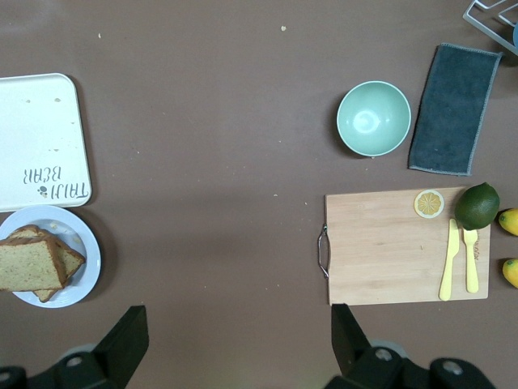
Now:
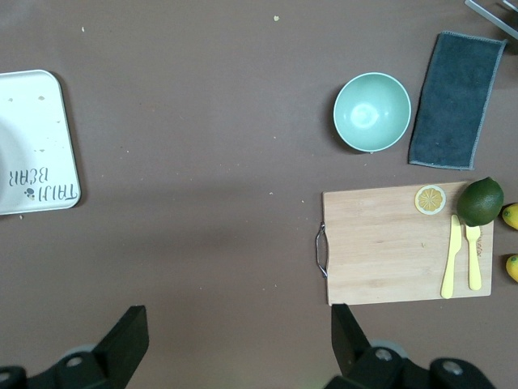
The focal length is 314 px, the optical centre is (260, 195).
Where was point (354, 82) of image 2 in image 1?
[357, 89]
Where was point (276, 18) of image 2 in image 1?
[283, 28]
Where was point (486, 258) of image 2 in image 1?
[482, 262]
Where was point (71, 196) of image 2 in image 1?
[82, 194]
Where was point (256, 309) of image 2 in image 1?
[259, 308]
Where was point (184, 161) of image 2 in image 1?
[193, 163]
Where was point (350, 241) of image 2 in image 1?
[351, 242]
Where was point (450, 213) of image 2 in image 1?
[448, 217]
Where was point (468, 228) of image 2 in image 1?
[465, 232]
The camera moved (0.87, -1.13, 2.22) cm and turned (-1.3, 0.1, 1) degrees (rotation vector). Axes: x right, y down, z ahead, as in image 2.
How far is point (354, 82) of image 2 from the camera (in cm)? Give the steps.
In image 1: (357, 89)
Lens distortion: small
Without the rotation = (357, 89) rotated by (1.3, -0.1, -1) degrees = (355, 79)
Parallax in y = 79 - 82 = -3 px, too small to triangulate
Depth by eye: about 54.1 cm
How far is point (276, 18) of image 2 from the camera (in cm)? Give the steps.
In image 1: (283, 28)
Lens distortion: small
Without the rotation = (283, 28) rotated by (1.3, -0.1, -1) degrees = (280, 18)
Parallax in x = 280 - 276 = 4 px, too small to triangulate
Depth by eye: about 56.4 cm
